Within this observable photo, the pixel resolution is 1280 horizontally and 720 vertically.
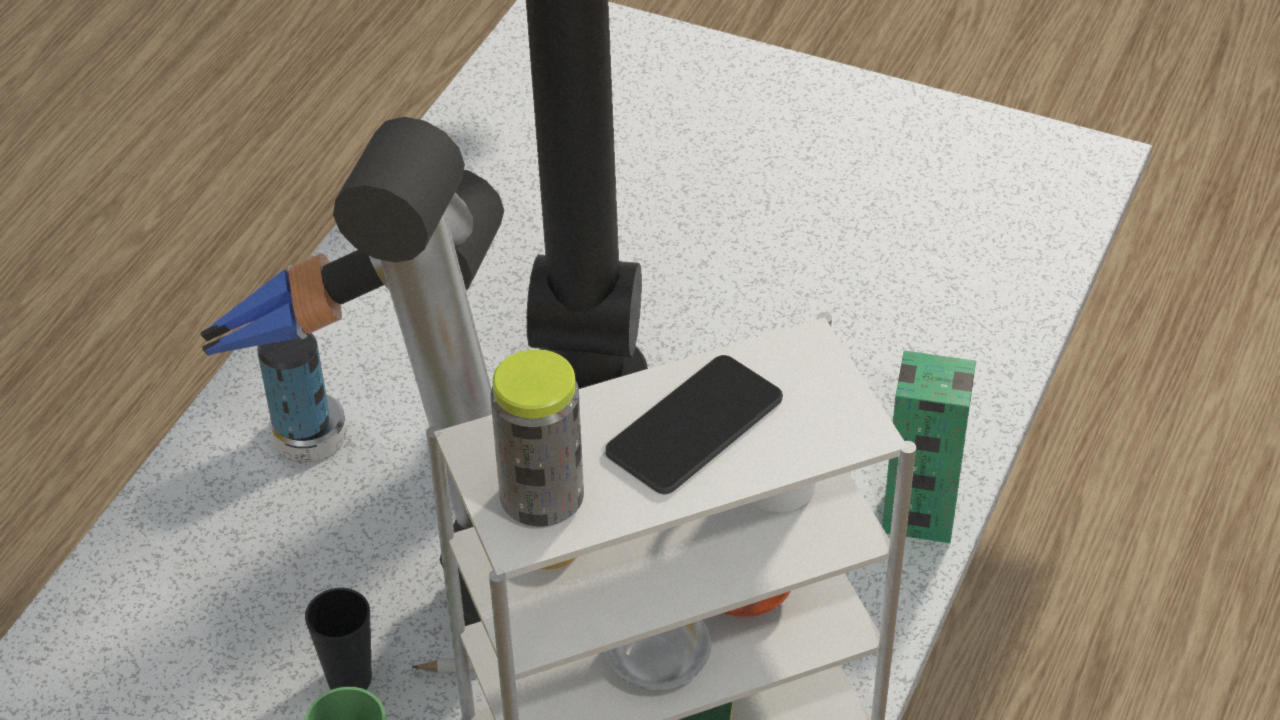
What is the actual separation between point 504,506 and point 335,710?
0.416 metres

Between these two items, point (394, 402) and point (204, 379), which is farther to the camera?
point (204, 379)

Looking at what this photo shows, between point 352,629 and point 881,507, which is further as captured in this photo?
point 881,507

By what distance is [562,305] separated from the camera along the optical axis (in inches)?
95.12

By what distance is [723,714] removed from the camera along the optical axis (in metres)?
2.203

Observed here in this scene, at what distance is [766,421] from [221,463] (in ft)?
2.670

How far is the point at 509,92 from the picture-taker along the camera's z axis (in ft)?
9.679

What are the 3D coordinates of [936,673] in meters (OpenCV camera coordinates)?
(0.421, 0.446, 3.116)

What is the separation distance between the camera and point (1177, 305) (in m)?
3.624

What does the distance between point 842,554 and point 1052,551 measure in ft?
4.364

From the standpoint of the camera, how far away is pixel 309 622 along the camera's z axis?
2204 millimetres

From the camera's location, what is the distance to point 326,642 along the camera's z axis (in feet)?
7.173

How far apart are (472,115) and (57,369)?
1025 mm

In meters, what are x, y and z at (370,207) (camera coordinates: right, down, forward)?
(-0.235, -0.133, 1.909)

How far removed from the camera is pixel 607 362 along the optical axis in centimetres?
248.6

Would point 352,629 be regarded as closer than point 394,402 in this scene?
Yes

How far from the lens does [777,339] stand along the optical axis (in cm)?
200.5
